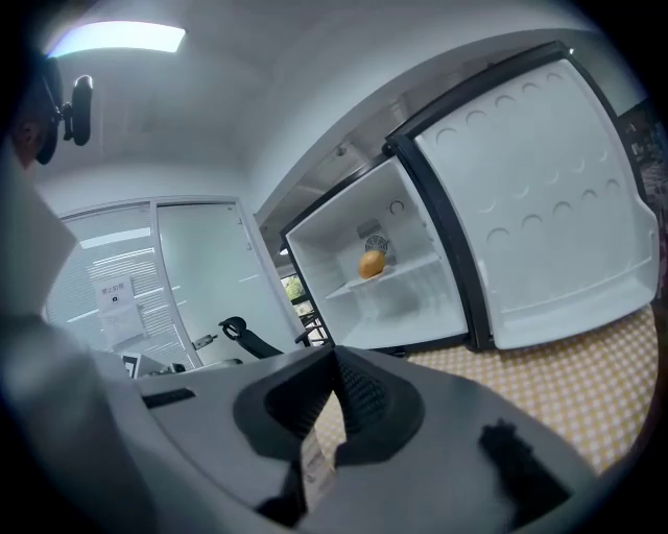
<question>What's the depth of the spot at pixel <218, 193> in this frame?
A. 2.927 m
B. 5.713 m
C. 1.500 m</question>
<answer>C.</answer>
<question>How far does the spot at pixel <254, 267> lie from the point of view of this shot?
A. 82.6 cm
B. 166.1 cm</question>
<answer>B.</answer>
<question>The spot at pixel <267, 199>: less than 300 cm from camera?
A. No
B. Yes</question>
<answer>B.</answer>
